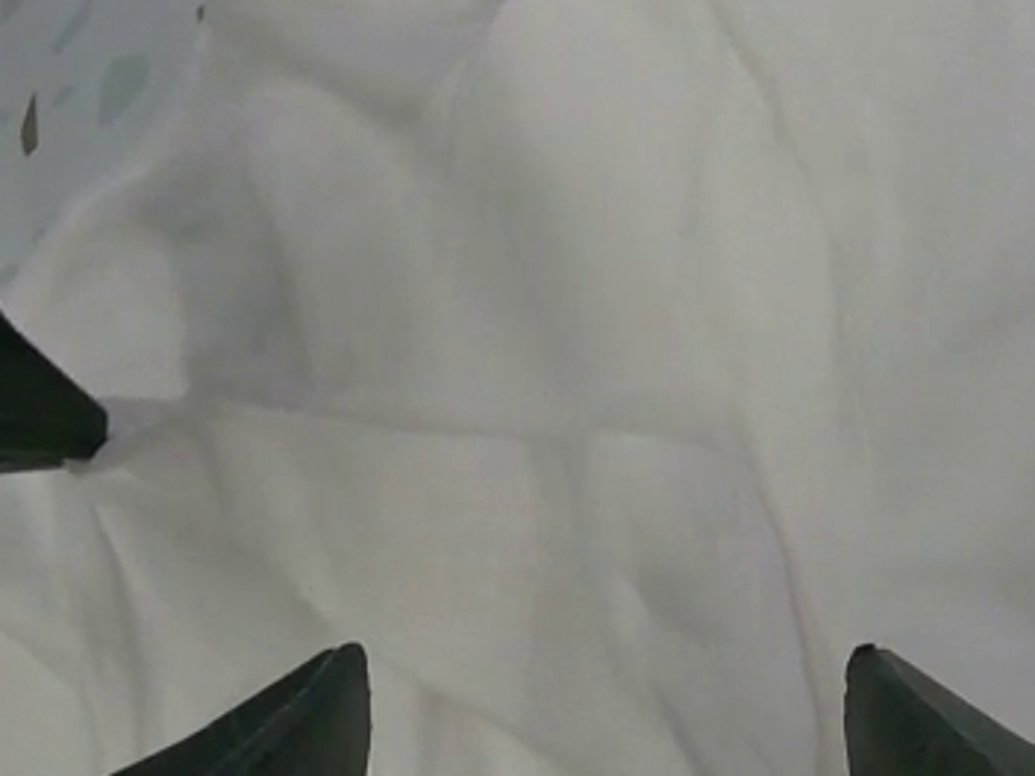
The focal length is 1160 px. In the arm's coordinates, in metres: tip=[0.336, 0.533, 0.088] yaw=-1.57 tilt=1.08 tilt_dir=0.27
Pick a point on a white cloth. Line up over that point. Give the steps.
White cloth: pixel (692, 263)
Spot straight below the gripper: (777, 685)
Gap right in the image ~ -0.015 m
Gap up in the image ~ 0.082 m
Image right, in the arm's axes = (cos(yaw), sin(yaw)) = (cos(-1.57), sin(-1.57)) = (0.001, -1.000)
Image up, in the arm's axes = (-sin(yaw), cos(yaw)) = (1.000, 0.001)
Move = gap right * image right + gap up * image up = -0.015 * (0.001, -1.000) + 0.082 * (1.000, 0.001) = (0.082, 0.015) m
Target = tip + move = (0.336, 0.533) + (0.082, 0.015) = (0.418, 0.548) m
Distance to move = sqrt(0.082**2 + 0.015**2) = 0.083 m
Already lined up (within 0.02 m)? 0.083 >= 0.02, so no
